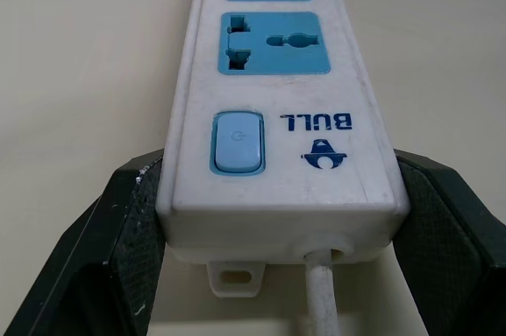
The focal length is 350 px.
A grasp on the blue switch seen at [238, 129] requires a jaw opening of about 1.1 centimetres.
